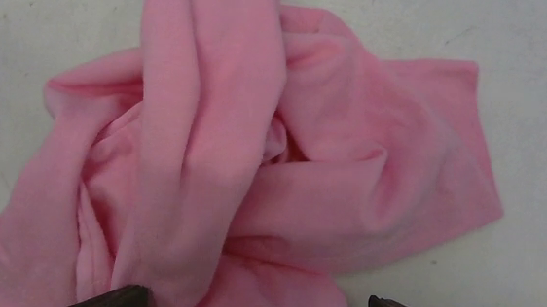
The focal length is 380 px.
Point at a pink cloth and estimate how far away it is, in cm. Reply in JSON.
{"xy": [237, 159], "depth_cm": 14.2}
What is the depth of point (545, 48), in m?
0.25
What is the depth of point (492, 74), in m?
0.24
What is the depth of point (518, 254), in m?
0.22
